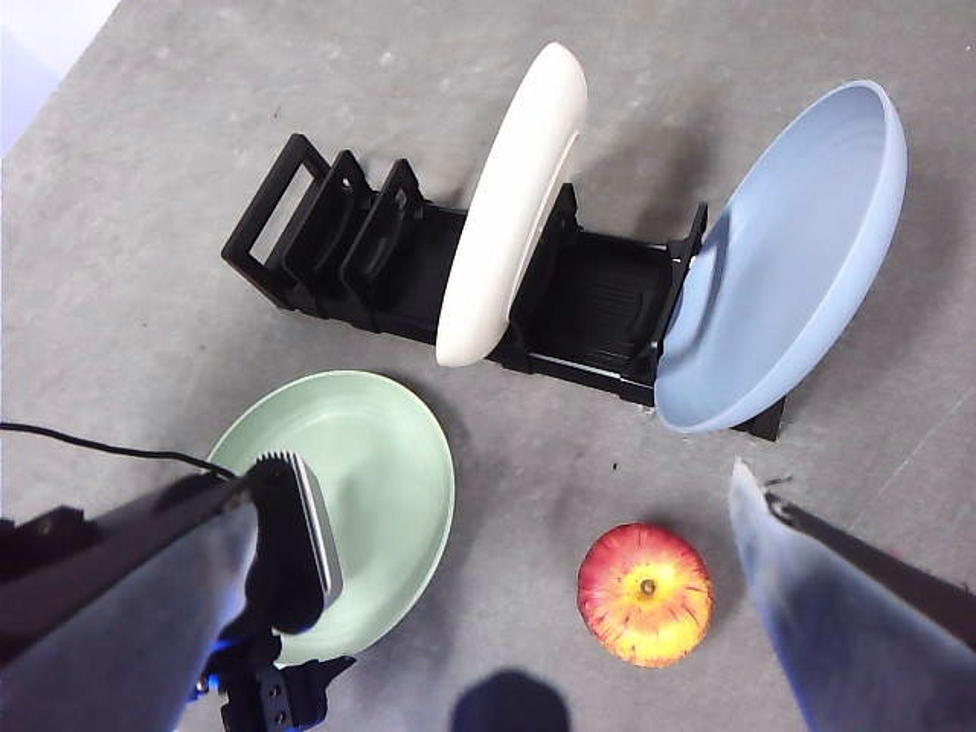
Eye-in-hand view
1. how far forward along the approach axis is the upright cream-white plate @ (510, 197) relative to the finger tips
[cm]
21.2
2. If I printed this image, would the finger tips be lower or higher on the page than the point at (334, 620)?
higher
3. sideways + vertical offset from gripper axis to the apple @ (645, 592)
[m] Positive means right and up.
(0.074, -0.162)
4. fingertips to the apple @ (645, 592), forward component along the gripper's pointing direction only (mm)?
168
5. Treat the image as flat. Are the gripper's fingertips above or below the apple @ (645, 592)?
above
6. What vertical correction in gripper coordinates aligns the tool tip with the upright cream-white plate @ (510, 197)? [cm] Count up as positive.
2.9
